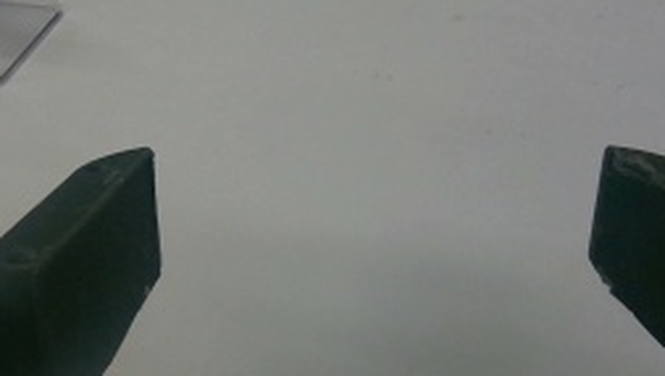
Question: So how far away from us is point (x=642, y=282) in this picture in inches?
Answer: 3.6

Question: In this picture, how far from the camera is point (x=390, y=303) in inches?
Answer: 7.0

Question: How far back from the lens is point (x=387, y=274) in inches?
Answer: 7.2

Question: Tell me how far into the scene point (x=198, y=67) sits, measured from the camera. I need it in inches.
Answer: 9.7

Question: Less than 10 inches between the lens and point (x=358, y=369)?
Answer: Yep

